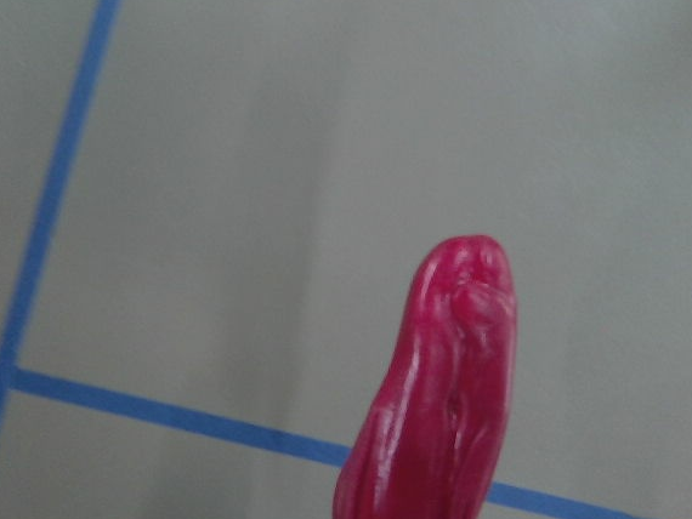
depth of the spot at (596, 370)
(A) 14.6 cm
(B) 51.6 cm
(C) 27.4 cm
C
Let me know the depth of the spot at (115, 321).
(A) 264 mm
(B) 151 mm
A
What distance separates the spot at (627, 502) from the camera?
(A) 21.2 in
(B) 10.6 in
B
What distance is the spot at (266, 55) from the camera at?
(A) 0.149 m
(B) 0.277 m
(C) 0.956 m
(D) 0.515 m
B
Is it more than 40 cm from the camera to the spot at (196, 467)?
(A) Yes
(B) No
B
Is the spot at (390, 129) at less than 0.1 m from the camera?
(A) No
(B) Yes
A
